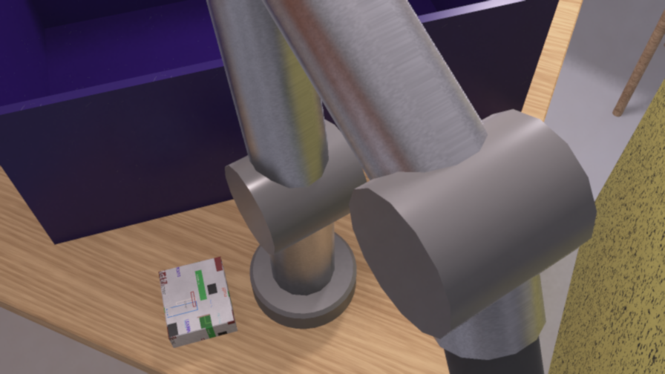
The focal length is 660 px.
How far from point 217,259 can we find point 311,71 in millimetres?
421

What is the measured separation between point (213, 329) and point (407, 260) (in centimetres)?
41.2

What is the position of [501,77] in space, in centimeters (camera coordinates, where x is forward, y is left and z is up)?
(78.4, -20.1, 13.0)

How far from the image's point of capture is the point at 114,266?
2.492ft

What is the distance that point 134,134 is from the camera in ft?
2.211

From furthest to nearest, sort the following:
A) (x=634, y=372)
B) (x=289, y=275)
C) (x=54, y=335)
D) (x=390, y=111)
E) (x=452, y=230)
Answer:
(x=54, y=335), (x=634, y=372), (x=289, y=275), (x=390, y=111), (x=452, y=230)

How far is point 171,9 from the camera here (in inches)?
40.03

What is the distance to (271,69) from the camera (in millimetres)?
464

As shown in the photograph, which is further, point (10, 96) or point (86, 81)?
point (86, 81)

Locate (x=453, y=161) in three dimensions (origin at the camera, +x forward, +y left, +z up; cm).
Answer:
(32.8, -6.0, 1.3)

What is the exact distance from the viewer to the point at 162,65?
0.945 m

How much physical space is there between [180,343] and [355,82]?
0.457 metres

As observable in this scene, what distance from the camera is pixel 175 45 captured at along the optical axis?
970 millimetres

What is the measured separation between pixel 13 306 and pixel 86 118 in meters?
0.250

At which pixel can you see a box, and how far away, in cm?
(197, 302), 70.3 cm

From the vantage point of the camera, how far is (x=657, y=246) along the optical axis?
963mm

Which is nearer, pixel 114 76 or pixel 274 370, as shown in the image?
pixel 274 370

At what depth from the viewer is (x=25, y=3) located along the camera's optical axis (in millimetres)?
905
